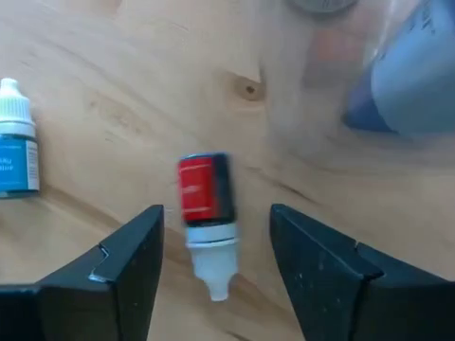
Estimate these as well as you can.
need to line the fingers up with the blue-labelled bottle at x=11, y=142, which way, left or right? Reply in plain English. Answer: From the hand's current position, the blue-labelled bottle at x=11, y=142 is to the left.
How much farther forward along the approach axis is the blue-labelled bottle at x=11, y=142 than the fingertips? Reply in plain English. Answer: The fingertips would draw level with the blue-labelled bottle at x=11, y=142 after a forward move of 0.9 cm.
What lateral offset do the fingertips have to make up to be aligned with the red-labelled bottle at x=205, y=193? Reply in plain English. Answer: The lateral move that lines the hand up with the red-labelled bottle at x=205, y=193 is 0.7 cm to the left.
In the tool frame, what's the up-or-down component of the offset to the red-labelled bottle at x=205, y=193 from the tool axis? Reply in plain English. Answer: The up/down move of the end effector in its own frame that lines it up with the red-labelled bottle at x=205, y=193 is 1.5 cm up.
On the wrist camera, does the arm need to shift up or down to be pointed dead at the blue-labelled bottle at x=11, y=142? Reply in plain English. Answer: Seen from the hand camera, aiming at the blue-labelled bottle at x=11, y=142 calls for a shift up.
